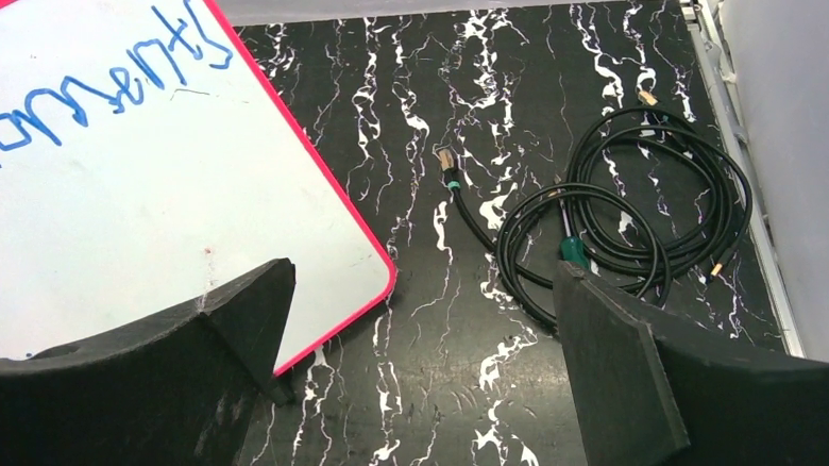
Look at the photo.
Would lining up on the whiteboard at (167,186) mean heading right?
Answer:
no
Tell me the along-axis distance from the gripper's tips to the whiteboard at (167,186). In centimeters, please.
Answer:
12.9 cm along the approach axis.
